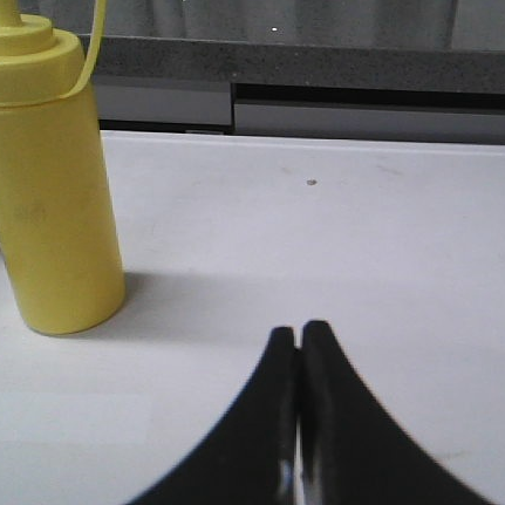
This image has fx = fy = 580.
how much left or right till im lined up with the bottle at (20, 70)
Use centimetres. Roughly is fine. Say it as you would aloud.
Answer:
Thirteen centimetres to the left
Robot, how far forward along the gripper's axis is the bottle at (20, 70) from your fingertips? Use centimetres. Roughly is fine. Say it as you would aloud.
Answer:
Sixteen centimetres
